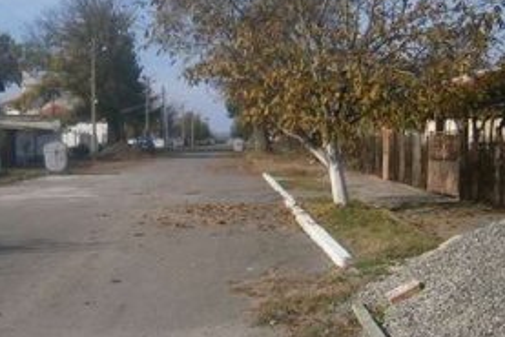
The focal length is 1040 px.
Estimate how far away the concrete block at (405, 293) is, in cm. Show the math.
Opposite edges: (387, 299), (423, 282)
Actual size ≈ 37.6 cm
Apparent size = √((423 - 387)² + (299 - 282)²) = 40 px
Distance from the camera = focal length · actual size / apparent size = 1040 · 37.6 / 40 = 977.6 cm
